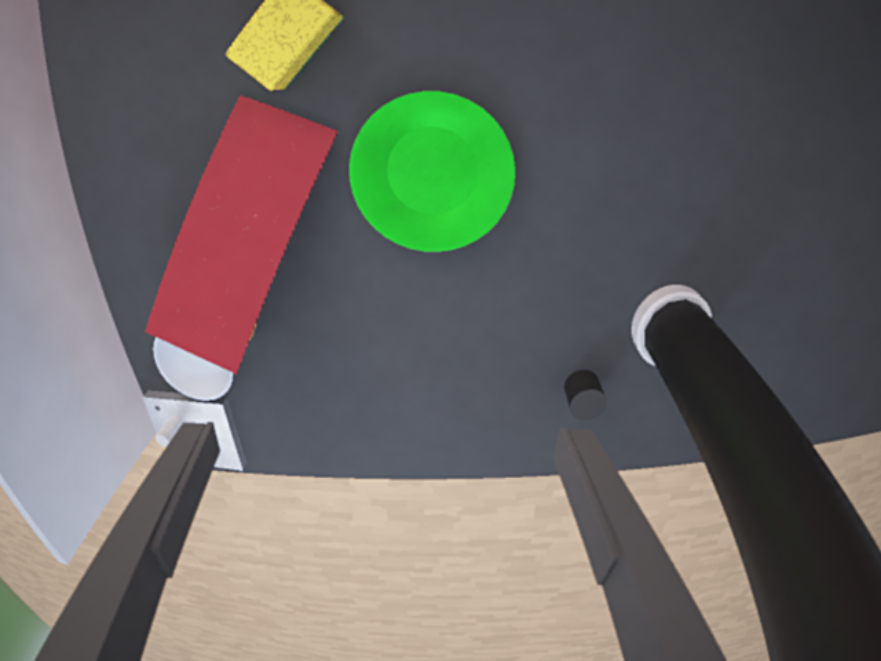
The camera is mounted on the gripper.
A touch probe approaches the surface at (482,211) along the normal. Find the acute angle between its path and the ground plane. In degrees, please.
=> 67
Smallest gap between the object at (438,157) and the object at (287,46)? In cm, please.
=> 7.9
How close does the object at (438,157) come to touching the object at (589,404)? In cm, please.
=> 19.1
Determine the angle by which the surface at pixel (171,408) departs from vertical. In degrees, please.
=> 88
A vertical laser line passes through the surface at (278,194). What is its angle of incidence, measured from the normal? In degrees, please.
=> 23
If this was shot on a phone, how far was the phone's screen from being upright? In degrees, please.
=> 61
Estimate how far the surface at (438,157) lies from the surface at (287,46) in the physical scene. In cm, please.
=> 16.4
